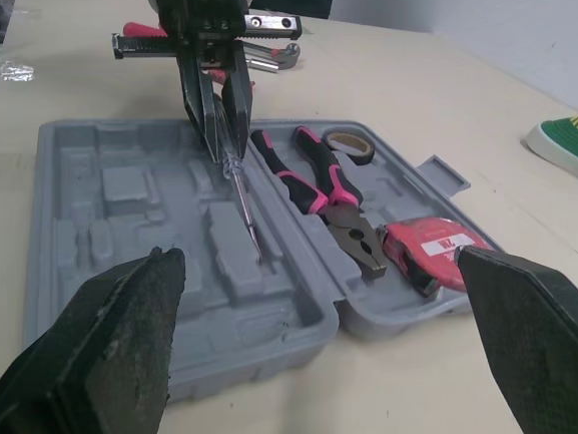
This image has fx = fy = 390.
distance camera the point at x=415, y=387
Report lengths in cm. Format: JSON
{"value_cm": 17.7}
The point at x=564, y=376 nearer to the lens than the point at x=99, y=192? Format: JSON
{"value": true}
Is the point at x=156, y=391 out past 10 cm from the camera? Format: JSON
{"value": false}
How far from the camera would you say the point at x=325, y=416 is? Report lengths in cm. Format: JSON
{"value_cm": 15.9}
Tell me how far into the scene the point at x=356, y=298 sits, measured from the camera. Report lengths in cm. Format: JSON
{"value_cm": 18.5}
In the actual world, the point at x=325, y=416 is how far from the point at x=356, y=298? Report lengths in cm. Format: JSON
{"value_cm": 5.3}
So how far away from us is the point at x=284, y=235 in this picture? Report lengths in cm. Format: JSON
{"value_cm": 21.2}
